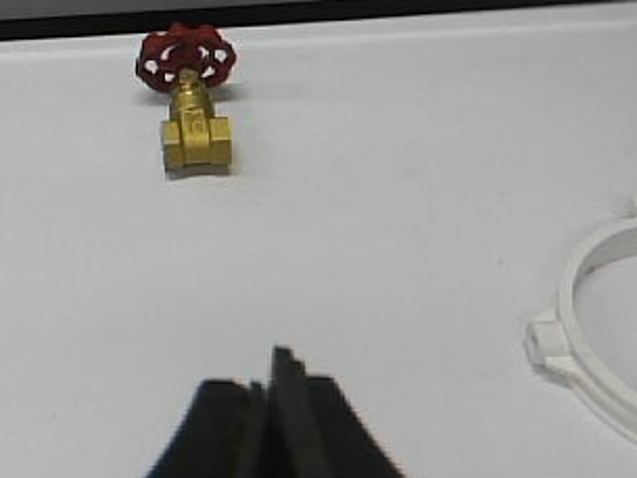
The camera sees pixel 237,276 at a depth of 464 millimeters.
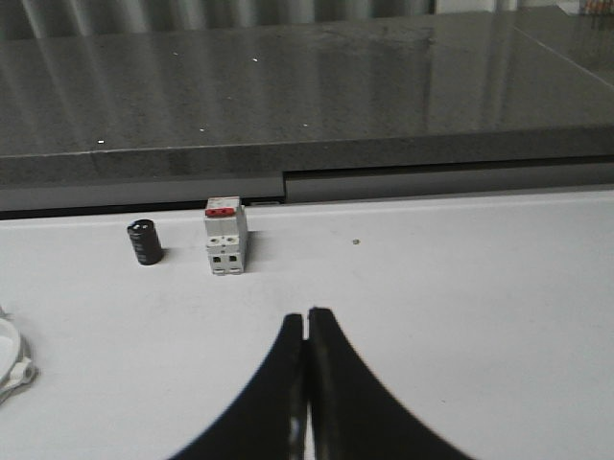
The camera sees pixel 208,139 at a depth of 591 millimeters.
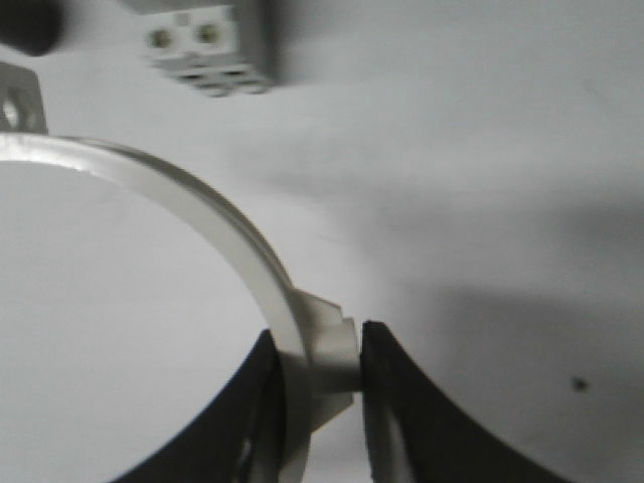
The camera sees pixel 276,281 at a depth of 113 millimeters.
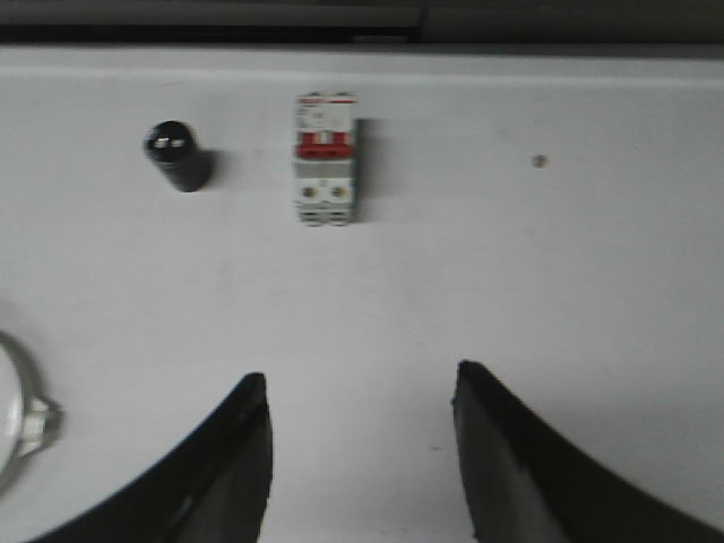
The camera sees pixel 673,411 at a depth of 350 millimeters.
